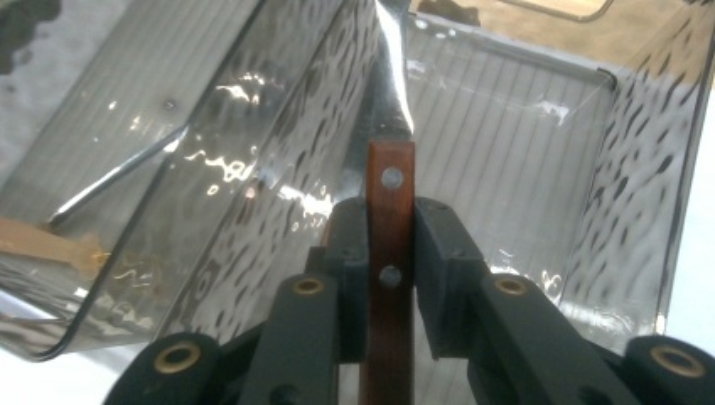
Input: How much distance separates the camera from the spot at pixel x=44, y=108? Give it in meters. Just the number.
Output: 0.237
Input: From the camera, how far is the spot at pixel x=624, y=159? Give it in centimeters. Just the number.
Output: 18.0
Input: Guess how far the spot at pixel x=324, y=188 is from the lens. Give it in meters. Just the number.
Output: 0.218
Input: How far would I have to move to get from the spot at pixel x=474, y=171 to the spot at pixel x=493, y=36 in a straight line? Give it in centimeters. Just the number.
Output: 9.7
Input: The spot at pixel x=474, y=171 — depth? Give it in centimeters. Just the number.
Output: 21.6
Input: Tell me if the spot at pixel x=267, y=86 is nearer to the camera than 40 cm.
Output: yes
